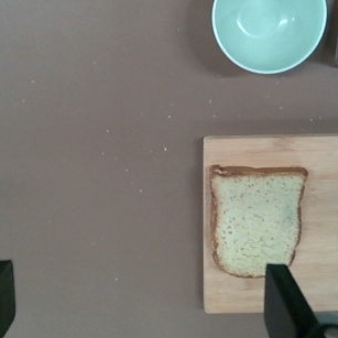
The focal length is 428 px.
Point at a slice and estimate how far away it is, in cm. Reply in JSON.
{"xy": [256, 219], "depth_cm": 51.9}
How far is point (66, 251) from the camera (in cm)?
55.4
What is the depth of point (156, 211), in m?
0.54
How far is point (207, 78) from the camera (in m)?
0.51
